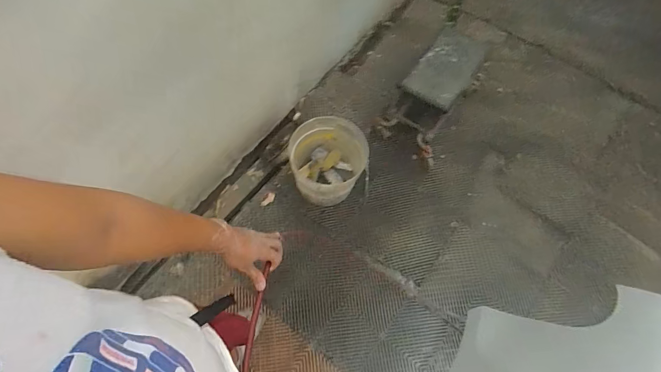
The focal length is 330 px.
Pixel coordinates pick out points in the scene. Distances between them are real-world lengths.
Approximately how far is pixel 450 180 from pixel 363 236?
511mm

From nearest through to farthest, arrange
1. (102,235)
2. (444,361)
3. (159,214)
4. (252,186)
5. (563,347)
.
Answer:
1. (102,235)
2. (159,214)
3. (563,347)
4. (444,361)
5. (252,186)

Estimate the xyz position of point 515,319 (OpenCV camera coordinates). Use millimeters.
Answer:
(475, 344, 872)

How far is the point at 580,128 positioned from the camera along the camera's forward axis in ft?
5.888

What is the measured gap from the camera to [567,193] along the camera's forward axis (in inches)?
63.93

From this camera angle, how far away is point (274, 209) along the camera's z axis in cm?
150.3

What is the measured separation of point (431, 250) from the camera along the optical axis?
58.01 inches

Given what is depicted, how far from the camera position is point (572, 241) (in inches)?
59.69

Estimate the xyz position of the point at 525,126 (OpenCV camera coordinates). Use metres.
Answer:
(1.013, -0.311, 1.761)

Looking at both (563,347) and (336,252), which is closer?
(563,347)

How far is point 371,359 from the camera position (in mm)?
1305

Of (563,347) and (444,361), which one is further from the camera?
(444,361)

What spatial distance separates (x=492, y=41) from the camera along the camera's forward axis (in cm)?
192.6

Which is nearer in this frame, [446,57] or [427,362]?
[427,362]

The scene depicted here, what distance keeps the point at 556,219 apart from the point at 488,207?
307mm

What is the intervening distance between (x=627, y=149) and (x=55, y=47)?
2362mm

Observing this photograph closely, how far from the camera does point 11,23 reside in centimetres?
63.3

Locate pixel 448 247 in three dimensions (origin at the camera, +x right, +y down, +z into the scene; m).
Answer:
(0.520, 0.269, 1.484)

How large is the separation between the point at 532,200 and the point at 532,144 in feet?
0.991

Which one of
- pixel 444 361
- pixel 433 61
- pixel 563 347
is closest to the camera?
pixel 563 347

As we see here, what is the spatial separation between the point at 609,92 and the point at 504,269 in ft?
4.194

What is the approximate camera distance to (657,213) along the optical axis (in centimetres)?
159.2

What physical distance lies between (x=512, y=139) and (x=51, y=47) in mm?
1831
